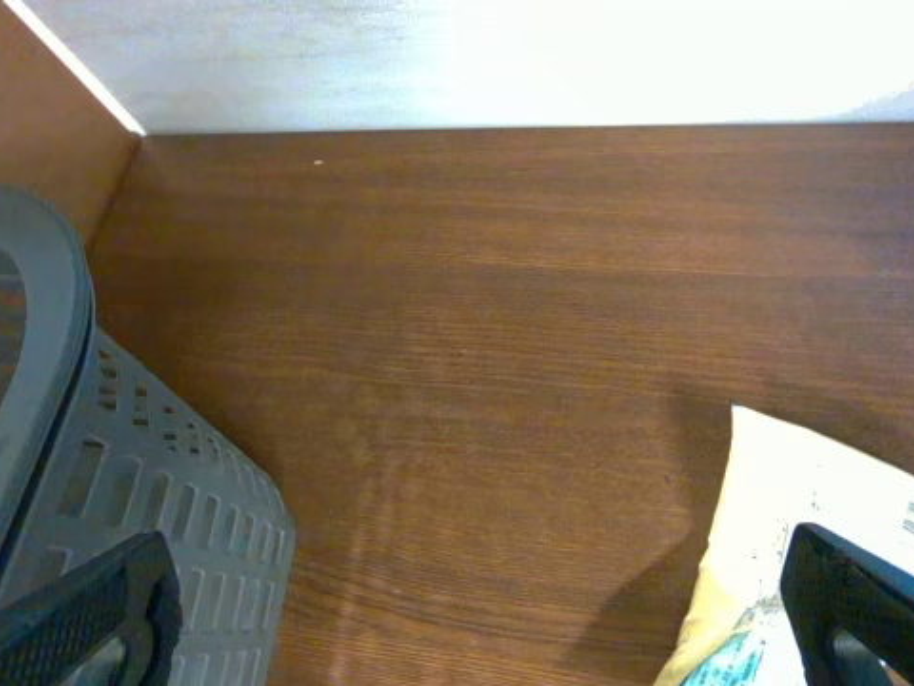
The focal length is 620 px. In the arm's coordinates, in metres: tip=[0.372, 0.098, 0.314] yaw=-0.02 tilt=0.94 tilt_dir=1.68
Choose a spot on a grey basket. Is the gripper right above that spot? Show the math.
Grey basket: at (6, 420)
Going straight down, the gripper lands at: (570, 635)
Offset right in the image ≈ -0.146 m
Offset up in the image ≈ 0.046 m
Image right, in the arm's axes = (cos(yaw), sin(yaw)) = (cos(-0.02), sin(-0.02)) = (1.000, -0.020)
Image up, in the arm's axes = (-sin(yaw), cos(yaw)) = (0.020, 1.000)
Move = offset right · image right + offset up · image up = -0.146 · (1.000, -0.020) + 0.046 · (0.020, 1.000) = (-0.145, 0.049) m
Goal = tip + move = (0.372, 0.098) + (-0.145, 0.049) = (0.227, 0.147) m
Distance to move = √((-0.145)² + 0.049²) = 0.153 m
Lined up (within 0.02 m)? 0.153 ≥ 0.02, so no
